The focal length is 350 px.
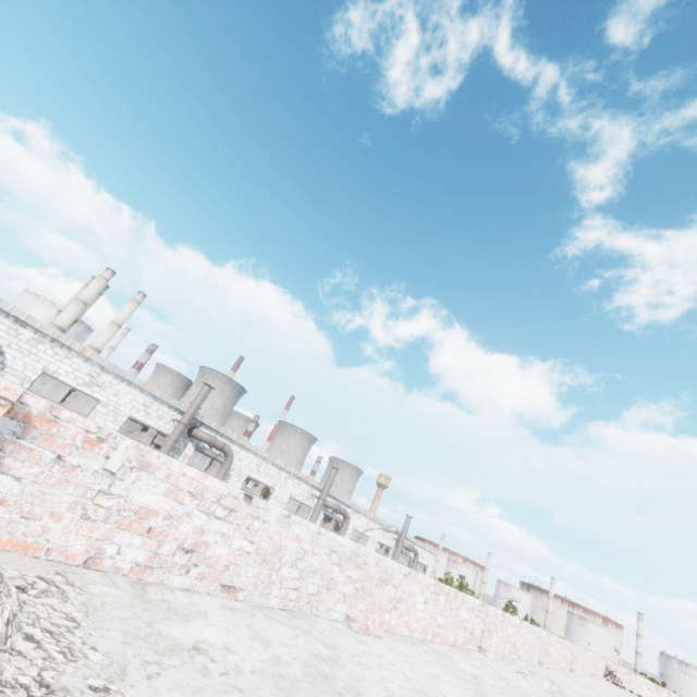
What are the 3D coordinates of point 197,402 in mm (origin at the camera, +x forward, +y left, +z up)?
(21000, 9089, -3248)

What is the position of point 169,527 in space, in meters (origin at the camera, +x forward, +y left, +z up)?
(2.67, 1.37, -1.37)

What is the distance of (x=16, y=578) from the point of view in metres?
1.73

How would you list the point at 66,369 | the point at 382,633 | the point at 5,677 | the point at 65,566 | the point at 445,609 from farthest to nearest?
the point at 66,369 → the point at 445,609 → the point at 382,633 → the point at 65,566 → the point at 5,677

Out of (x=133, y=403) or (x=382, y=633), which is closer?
(x=382, y=633)

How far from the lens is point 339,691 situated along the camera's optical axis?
7.64ft

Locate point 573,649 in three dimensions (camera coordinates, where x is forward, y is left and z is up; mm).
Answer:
(12164, -7850, -10511)

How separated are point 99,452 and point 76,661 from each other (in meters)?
1.22

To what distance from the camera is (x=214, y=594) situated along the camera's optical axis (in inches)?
115

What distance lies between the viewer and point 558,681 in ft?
26.4

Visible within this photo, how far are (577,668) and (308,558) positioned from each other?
1452 cm

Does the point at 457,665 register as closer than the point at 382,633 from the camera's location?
No

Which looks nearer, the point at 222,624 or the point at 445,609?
the point at 222,624

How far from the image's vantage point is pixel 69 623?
5.45 ft

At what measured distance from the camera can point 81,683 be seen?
4.44ft

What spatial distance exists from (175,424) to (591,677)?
75.8 ft

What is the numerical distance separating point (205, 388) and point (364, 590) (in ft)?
63.9

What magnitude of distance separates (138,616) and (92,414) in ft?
66.9

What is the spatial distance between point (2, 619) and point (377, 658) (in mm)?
3271

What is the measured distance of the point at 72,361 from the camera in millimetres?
17688

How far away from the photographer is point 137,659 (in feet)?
5.43

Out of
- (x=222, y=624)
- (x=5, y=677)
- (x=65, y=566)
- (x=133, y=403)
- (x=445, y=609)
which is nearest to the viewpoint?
(x=5, y=677)

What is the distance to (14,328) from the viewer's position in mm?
16156
